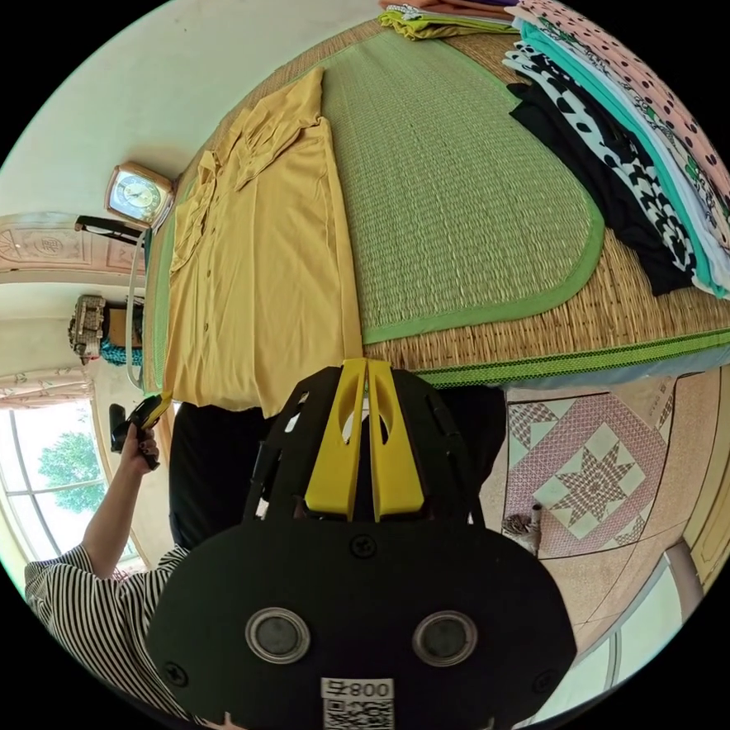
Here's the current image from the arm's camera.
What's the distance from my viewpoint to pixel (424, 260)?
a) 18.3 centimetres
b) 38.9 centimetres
a
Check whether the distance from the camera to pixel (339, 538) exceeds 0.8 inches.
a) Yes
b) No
a
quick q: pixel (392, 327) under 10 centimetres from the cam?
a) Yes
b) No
b
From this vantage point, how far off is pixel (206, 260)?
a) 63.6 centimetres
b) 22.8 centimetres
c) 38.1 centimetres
c
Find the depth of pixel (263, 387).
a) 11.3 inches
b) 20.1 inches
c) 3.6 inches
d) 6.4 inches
a
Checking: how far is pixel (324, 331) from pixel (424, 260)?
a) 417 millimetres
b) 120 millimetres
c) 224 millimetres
b
